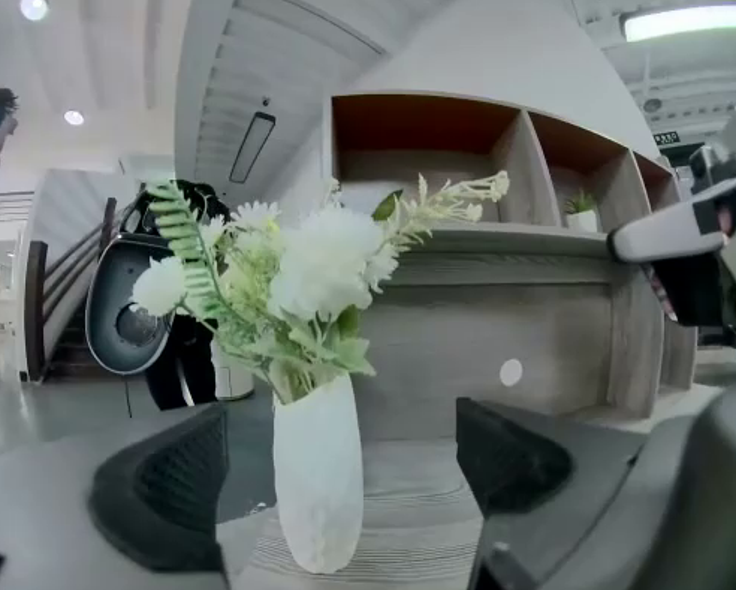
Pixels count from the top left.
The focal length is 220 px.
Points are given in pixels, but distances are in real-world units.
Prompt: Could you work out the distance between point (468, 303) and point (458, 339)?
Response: around 6.6 centimetres

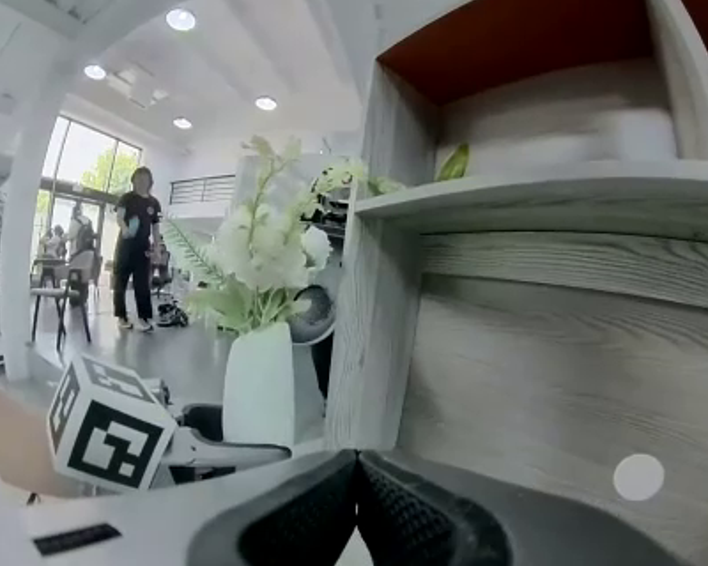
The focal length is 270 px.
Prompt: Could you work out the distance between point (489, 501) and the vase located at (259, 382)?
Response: around 20.4 centimetres

